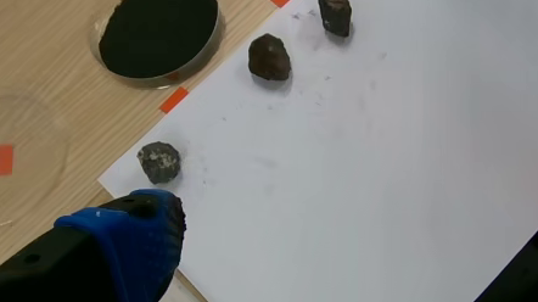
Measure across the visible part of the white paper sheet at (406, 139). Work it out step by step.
Physical span ≈ 20.9 cm
Edges: (279, 9), (515, 251)
Span in pixels = √((515 - 279)² + (251 - 9)²) = 338 px
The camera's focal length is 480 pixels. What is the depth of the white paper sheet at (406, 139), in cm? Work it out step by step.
Depth = focal length · physical span / span in pixels = 480 · 20.9 / 338 = 29.7 cm
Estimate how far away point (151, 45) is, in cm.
30.9
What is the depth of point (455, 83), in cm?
28.5
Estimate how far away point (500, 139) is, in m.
0.273
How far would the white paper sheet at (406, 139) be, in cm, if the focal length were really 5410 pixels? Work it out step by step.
Depth = focal length · physical span / span in pixels = 5410 · 20.9 / 338 = 334.5 cm
